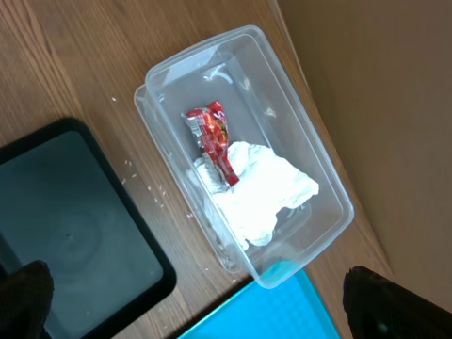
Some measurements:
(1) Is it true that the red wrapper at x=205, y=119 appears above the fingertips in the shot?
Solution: yes
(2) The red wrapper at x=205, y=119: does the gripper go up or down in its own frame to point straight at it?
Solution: down
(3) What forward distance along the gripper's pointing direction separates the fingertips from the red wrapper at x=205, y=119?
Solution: approx. 38.1 cm
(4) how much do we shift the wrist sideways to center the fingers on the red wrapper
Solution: right: 0.8 cm
